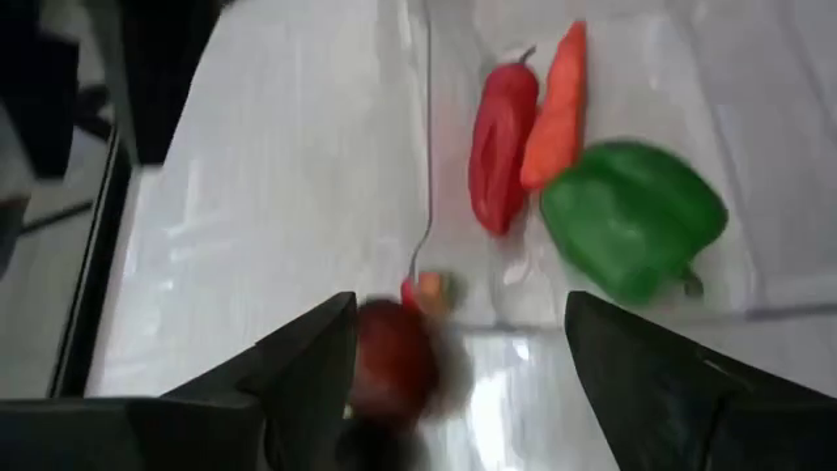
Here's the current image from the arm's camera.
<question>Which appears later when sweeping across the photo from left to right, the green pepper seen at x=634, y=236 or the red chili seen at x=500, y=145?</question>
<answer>the green pepper</answer>
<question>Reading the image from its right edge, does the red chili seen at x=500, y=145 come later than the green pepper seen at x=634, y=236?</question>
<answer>yes</answer>
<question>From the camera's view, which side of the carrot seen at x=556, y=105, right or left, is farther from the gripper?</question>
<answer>right</answer>
